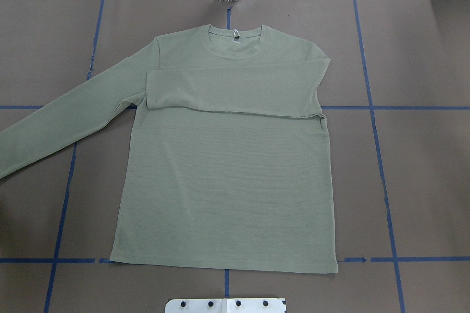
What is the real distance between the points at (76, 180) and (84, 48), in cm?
41.0
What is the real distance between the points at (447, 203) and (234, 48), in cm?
70.9
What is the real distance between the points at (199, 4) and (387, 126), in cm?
67.8
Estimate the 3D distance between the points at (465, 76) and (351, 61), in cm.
32.7
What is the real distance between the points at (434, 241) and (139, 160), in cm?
75.8
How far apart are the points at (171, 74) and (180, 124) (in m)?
0.16
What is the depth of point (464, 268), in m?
0.76
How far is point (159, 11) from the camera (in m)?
1.02
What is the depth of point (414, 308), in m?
0.73
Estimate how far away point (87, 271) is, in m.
0.74
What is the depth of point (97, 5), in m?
1.02
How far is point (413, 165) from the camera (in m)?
0.85
